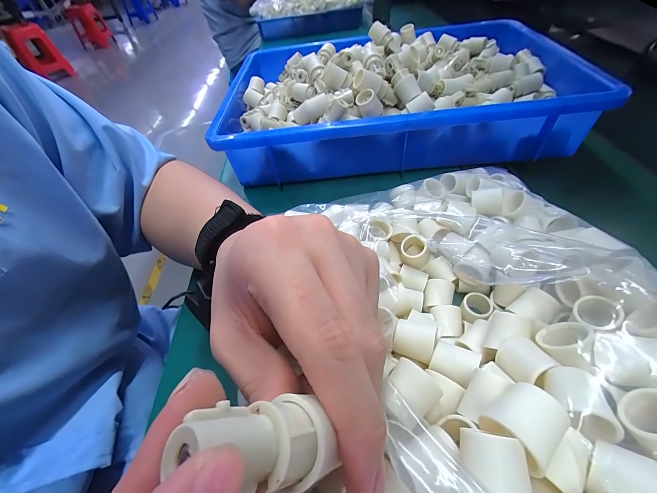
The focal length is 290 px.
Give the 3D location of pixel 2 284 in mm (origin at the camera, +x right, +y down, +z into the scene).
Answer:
(-189, 22, 168)

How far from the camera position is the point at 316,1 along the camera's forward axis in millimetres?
790

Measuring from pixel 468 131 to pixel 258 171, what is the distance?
0.796 ft

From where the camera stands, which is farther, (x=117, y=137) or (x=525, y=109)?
(x=525, y=109)

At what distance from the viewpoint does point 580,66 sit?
352 mm

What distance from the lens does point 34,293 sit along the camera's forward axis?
0.186 metres

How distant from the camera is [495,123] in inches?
11.65

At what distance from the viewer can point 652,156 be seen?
0.699 metres

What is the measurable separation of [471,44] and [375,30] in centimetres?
17.5

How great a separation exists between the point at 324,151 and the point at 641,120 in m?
0.813

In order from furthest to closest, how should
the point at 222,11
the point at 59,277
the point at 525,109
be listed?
the point at 222,11 > the point at 525,109 > the point at 59,277

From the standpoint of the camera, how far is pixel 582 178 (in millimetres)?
344

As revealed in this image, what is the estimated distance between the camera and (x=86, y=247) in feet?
0.738

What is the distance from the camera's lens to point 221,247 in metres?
0.176

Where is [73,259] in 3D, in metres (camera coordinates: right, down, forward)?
(-0.187, 0.010, 0.212)

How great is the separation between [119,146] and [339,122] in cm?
20.4

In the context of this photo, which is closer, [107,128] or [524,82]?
[107,128]

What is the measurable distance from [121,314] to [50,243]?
0.091 m

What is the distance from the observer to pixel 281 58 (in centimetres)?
49.1

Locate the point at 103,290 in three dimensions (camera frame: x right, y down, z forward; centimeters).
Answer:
(-18.9, 3.7, 24.3)

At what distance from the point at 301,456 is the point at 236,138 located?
0.996ft

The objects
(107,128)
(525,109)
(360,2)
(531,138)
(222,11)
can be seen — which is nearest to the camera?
(107,128)

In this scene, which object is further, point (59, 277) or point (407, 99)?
point (407, 99)
